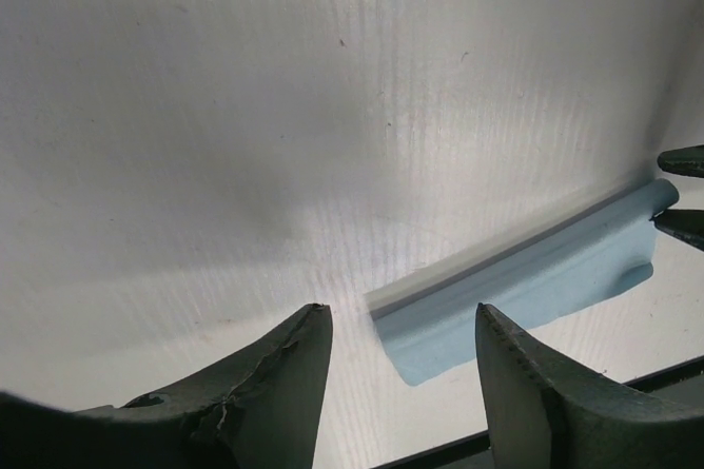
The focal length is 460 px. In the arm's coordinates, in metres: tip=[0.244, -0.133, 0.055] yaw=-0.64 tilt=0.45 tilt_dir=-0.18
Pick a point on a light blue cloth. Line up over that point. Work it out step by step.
Light blue cloth: pixel (579, 268)
Spot straight below the gripper: (377, 255)
Error right in the picture: about 0.099 m
Error up in the picture: about -0.035 m
Picture right, in the arm's axes = (cos(yaw), sin(yaw)) = (cos(-0.64), sin(-0.64)) = (0.802, -0.597)
Picture up, in the arm's axes = (-sin(yaw), cos(yaw)) = (0.597, 0.802)
Move = error right * picture right + error up * picture up = 0.099 * (0.802, -0.597) + (-0.035) * (0.597, 0.802) = (0.059, -0.087) m
Goal = tip + move = (0.244, -0.133) + (0.059, -0.087) = (0.303, -0.220) m
Distance to move = sqrt(0.059^2 + (-0.087)^2) = 0.105 m
Lined up before the move (within 0.02 m)? 0.105 >= 0.02, so no
